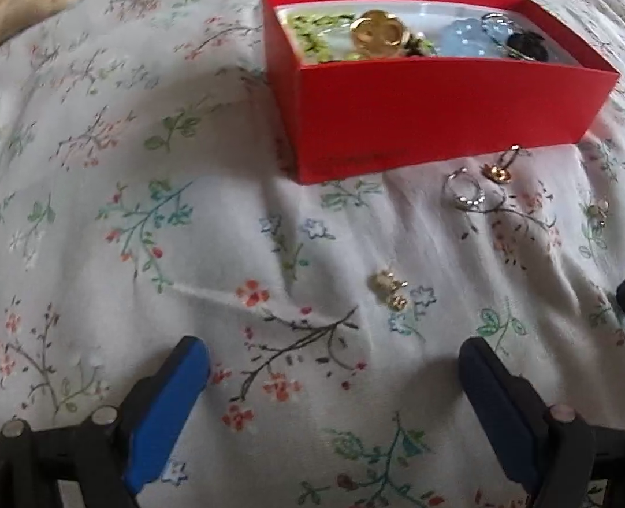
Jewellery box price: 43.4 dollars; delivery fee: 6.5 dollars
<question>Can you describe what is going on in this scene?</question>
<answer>An open red box holding jewellery-like items sits on a white cloth printed with flowers and leafy sprigs. A few small shiny pieces, gold and silver in colour, lie loose on the cloth near the box. Two dark gripper fingers, with blue on at least one of them, reach in from the bottom of the view.</answer>
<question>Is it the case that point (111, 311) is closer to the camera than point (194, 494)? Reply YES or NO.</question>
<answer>NO.</answer>
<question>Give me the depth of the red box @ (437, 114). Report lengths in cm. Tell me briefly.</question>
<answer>The depth of the red box @ (437, 114) is 12.7 cm.</answer>
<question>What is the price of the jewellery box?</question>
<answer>43.4 dollars</answer>
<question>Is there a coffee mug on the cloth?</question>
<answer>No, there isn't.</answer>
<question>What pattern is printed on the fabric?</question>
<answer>Flowers and leafy sprigs</answer>
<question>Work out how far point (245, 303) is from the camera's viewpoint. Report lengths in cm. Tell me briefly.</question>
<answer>Looking through the camera, point (245, 303) is about 12.1 cm away.</answer>
